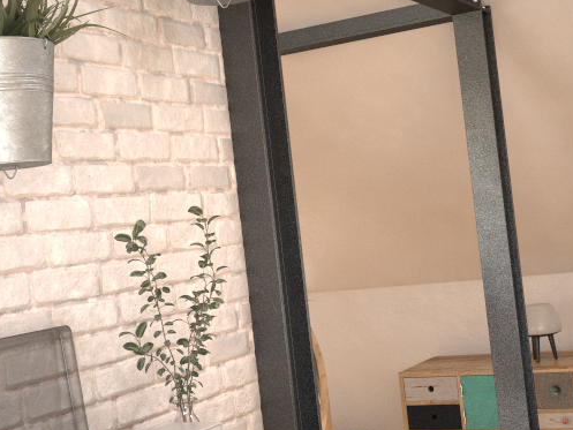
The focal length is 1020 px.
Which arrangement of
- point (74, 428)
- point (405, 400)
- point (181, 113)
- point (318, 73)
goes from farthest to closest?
point (405, 400), point (318, 73), point (181, 113), point (74, 428)

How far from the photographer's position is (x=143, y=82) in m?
2.38

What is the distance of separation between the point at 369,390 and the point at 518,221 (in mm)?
1622

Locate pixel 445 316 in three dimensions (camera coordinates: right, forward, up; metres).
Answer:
(0.98, 6.25, -0.62)

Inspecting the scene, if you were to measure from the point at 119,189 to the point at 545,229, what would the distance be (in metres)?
3.78

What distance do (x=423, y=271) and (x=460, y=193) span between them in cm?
85

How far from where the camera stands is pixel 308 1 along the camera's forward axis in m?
4.64

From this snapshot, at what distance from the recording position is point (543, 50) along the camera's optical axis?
4.53m

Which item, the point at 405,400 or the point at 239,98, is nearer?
the point at 239,98

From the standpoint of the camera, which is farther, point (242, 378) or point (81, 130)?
point (242, 378)

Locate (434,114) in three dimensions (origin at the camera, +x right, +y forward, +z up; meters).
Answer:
(0.74, 5.05, 0.50)

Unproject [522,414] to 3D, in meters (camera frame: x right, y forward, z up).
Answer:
(1.00, 4.27, -0.84)

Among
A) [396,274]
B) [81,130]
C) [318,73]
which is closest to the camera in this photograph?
[81,130]

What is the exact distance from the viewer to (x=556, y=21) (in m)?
4.38

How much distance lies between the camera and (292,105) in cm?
525

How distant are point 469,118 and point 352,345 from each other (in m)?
2.59

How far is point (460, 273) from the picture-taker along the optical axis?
20.1 feet

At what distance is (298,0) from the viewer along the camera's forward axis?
465 cm

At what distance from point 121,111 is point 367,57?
2.70m

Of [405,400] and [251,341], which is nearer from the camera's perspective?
[251,341]

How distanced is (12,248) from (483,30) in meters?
2.81

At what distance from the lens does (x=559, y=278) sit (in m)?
5.88

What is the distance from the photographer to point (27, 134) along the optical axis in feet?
5.56
